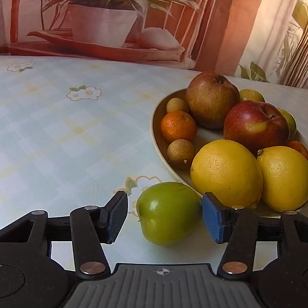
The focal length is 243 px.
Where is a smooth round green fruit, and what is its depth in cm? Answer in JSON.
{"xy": [168, 212], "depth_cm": 13.8}
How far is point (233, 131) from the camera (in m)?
0.227
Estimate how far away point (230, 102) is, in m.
0.250
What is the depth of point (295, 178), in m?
0.180
